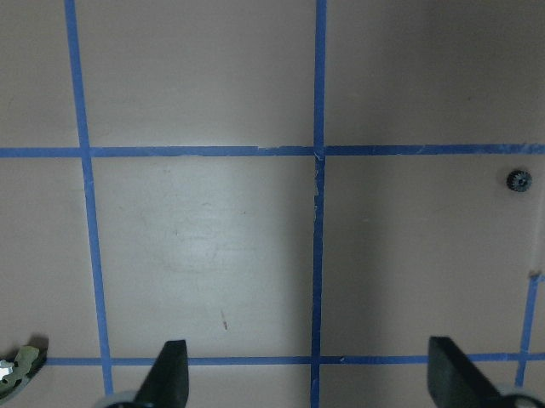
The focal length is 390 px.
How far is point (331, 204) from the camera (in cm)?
41.7
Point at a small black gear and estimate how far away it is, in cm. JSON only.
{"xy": [519, 178], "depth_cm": 40.4}
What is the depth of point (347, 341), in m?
0.452
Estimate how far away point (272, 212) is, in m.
0.419
